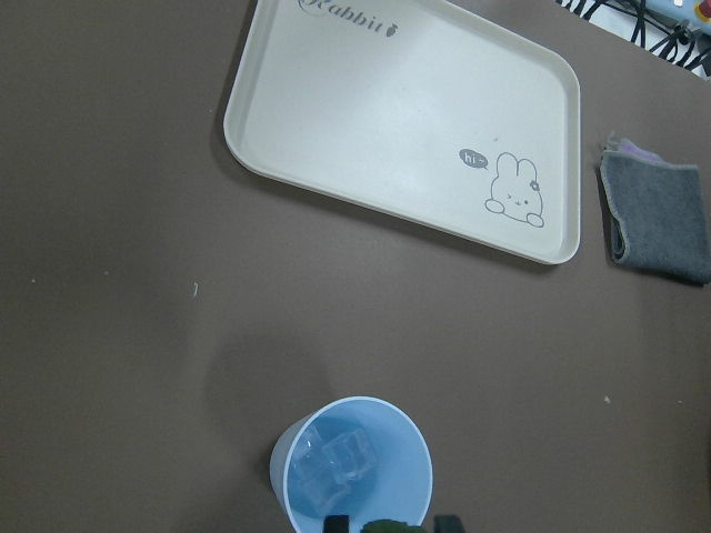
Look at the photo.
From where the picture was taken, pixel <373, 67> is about 0.42 m away.
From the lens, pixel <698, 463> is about 0.43 m away.
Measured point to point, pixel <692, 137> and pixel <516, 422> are 0.40 m apart.
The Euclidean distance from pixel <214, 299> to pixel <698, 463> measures 0.42 m.
